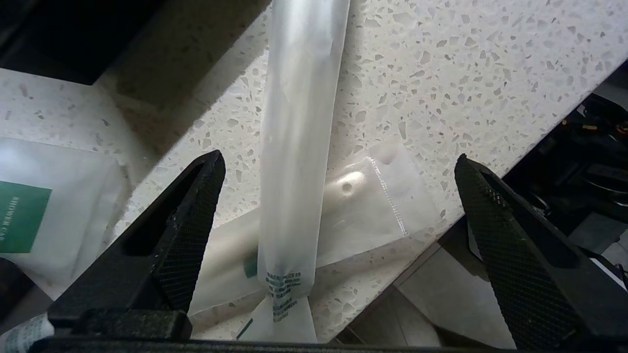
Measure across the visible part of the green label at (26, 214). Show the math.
Real span ≈ 2.9 cm
Edges: (26, 185), (26, 253)
Apparent span = 253 - 185 = 68 px
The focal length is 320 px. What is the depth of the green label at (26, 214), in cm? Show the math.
Distance from the camera = focal length × real span / apparent span = 320 × 2.9 / 68 = 13.6 cm
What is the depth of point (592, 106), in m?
0.699
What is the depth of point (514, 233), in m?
0.082
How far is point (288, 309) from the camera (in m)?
0.126
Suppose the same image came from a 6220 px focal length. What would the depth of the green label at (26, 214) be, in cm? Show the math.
Distance from the camera = focal length × real span / apparent span = 6220 × 2.9 / 68 = 265.3 cm
